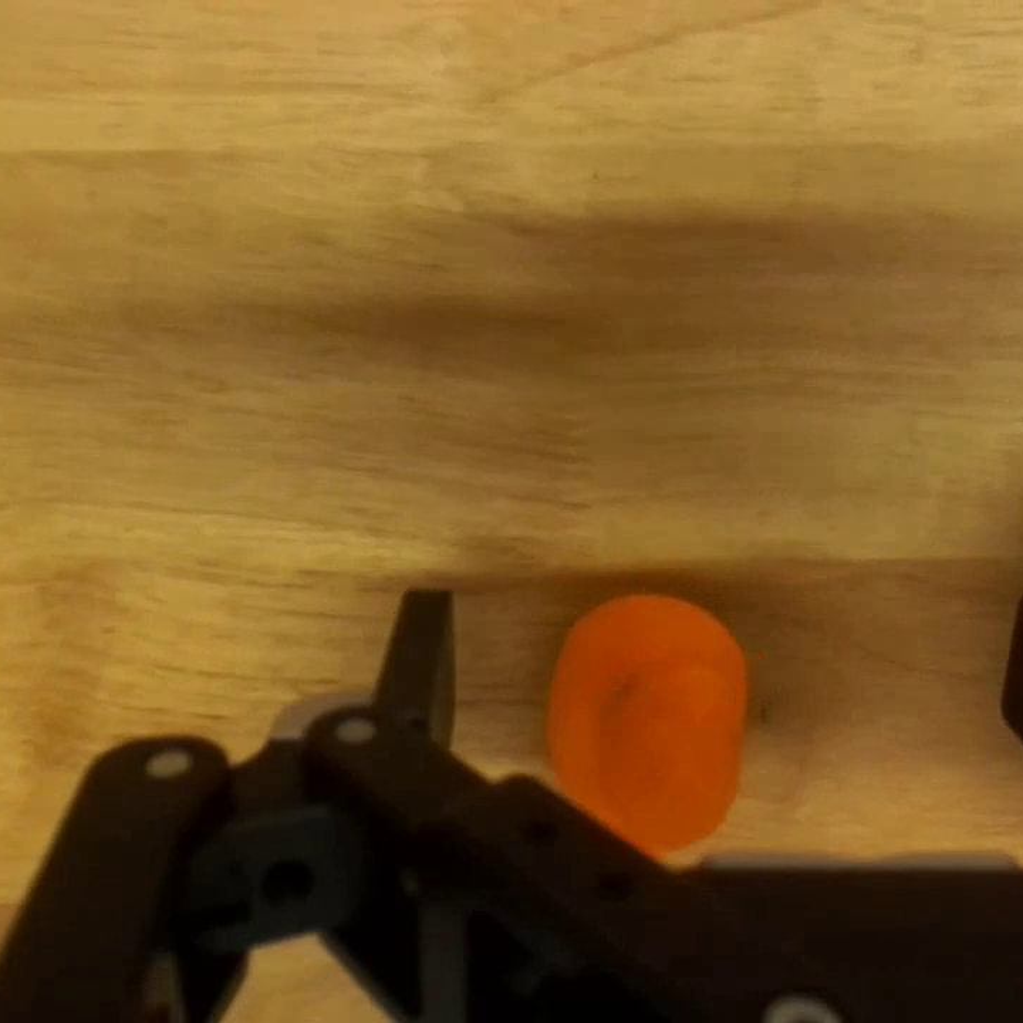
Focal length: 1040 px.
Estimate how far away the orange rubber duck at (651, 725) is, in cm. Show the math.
True size ~ 3.5 cm
Endpoints: (545, 713), (743, 737)
Size in pixels = sqrt((743 - 545)**2 + (737 - 713)**2) = 199 px
Depth = focal length * true size / size in pixels = 1040 * 3.5 / 199 = 18.3 cm
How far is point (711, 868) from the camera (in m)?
0.09
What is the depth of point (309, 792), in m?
0.11
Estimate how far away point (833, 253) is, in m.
0.19
